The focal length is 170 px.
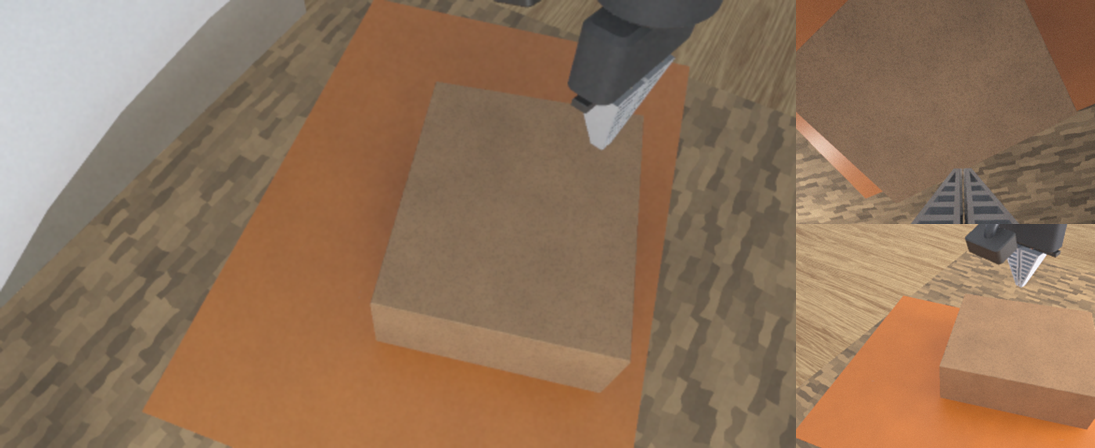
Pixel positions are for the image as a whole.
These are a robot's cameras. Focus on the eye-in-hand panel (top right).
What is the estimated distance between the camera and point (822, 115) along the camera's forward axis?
7.26 inches

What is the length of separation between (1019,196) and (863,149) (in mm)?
284

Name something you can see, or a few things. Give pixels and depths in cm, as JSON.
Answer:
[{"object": "box", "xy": [926, 75], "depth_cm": 15.5}]

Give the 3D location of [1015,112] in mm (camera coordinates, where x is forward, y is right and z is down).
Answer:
(159, 68, 0)

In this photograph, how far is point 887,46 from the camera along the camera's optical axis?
0.15 meters

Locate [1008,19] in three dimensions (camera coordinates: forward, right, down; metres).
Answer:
(0.129, 0.050, -0.073)

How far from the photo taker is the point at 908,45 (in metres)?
0.15

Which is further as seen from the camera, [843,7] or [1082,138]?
[1082,138]

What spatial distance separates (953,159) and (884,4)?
0.16 meters

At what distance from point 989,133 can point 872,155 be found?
0.13 m

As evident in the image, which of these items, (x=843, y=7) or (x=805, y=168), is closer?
(x=843, y=7)

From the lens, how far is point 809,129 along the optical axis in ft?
0.98

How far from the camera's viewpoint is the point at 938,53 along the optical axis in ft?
0.48

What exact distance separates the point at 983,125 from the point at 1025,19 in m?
0.10

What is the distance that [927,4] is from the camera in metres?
0.13

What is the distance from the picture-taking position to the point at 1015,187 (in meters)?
0.30

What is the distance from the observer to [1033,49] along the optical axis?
0.14 metres
